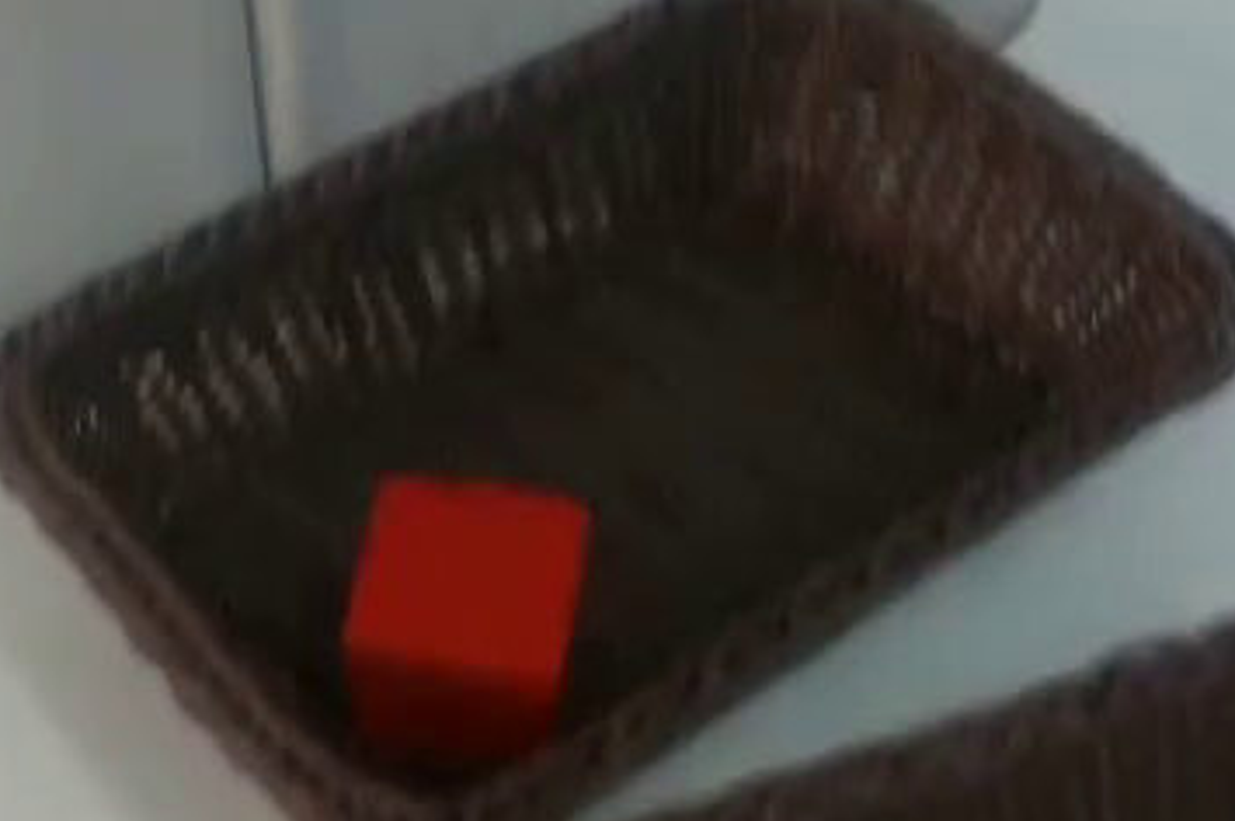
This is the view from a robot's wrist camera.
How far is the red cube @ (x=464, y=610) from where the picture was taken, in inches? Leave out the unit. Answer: 18.9
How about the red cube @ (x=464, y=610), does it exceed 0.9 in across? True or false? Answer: True.
